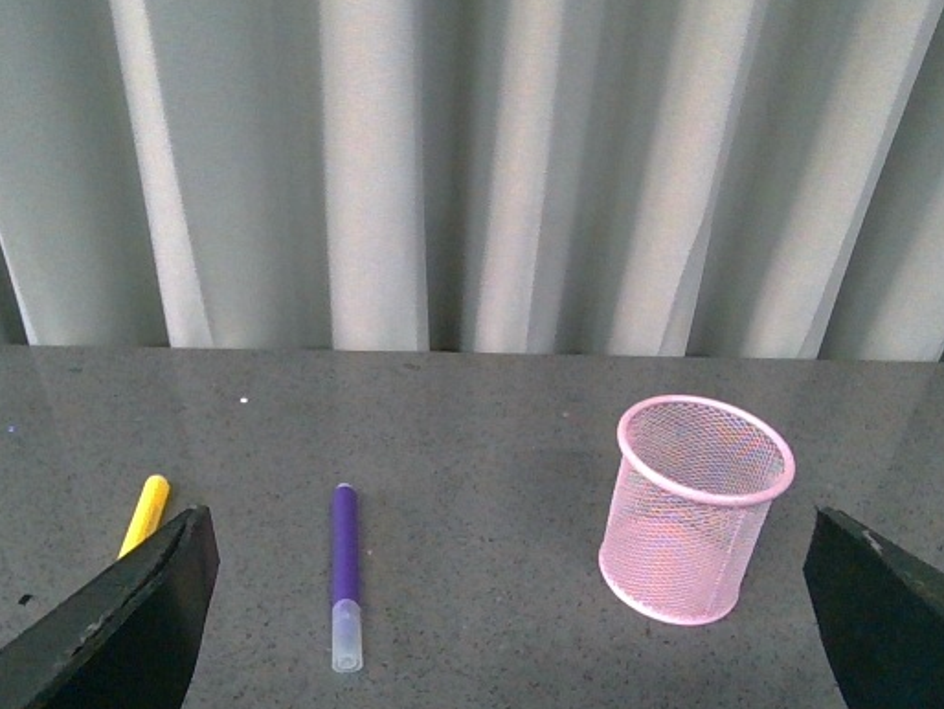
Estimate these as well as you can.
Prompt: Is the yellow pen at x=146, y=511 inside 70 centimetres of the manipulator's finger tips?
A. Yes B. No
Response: A. Yes

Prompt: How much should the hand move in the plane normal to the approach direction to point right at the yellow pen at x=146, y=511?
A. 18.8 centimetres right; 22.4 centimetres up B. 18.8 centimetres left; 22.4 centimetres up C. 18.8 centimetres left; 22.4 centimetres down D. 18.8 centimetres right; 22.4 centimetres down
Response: C. 18.8 centimetres left; 22.4 centimetres down

